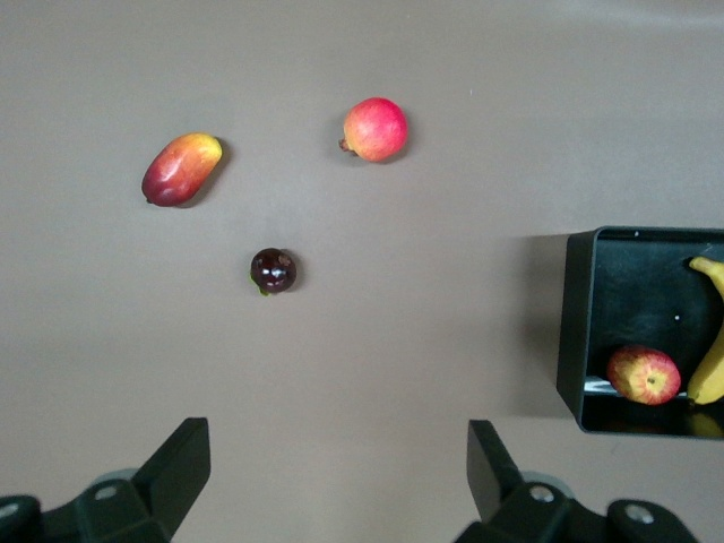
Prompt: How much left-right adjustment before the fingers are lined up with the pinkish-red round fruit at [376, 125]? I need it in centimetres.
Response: 2.2 centimetres right, roughly.

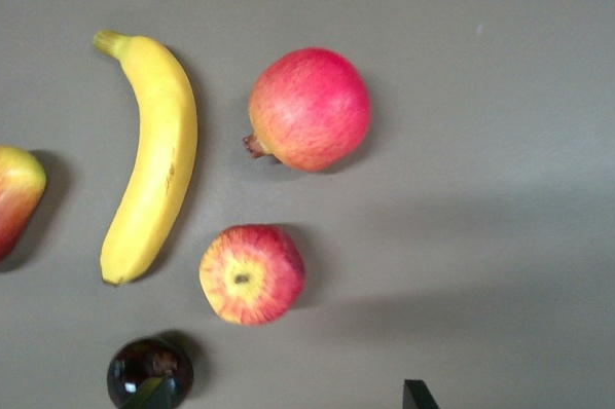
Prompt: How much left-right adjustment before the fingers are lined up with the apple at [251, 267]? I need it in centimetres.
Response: 2.7 centimetres left, roughly.

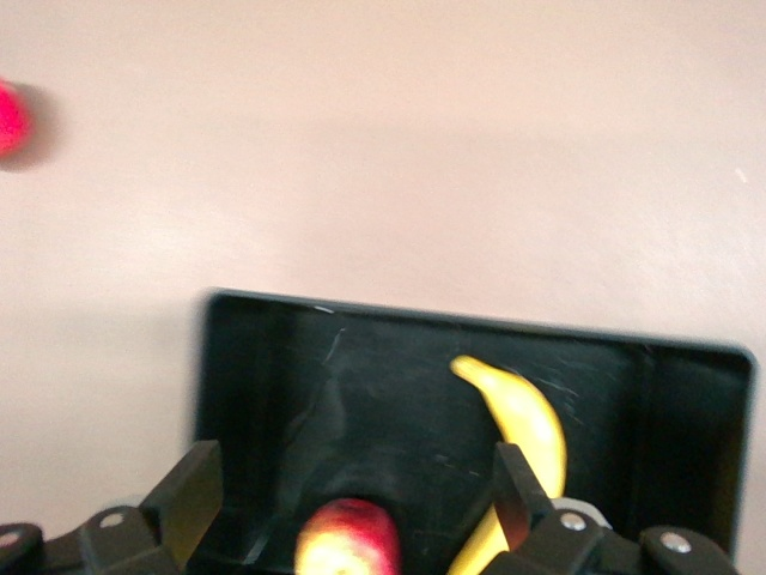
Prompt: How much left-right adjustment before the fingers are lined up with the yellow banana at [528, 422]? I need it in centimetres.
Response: 10.9 centimetres right, roughly.

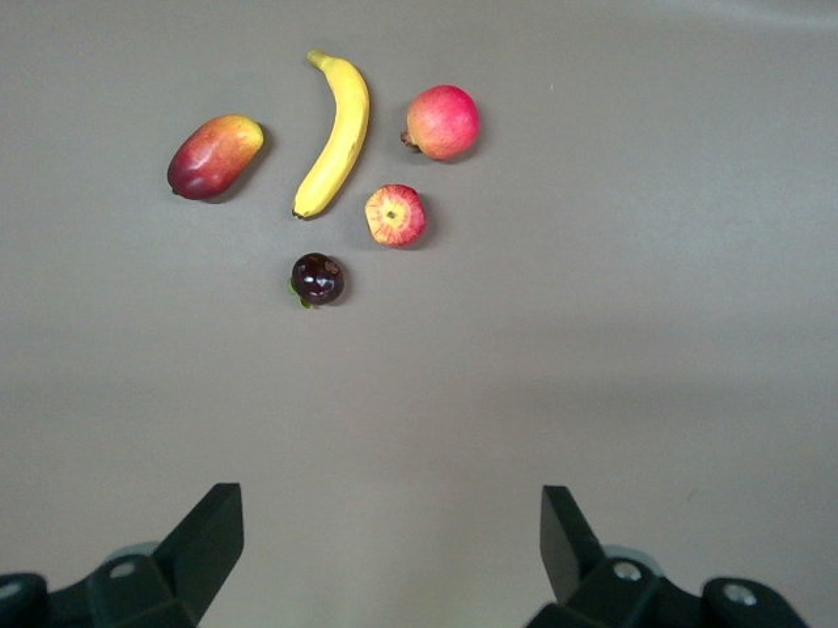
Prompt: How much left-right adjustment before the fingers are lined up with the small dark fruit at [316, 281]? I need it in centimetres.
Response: 11.1 centimetres left, roughly.

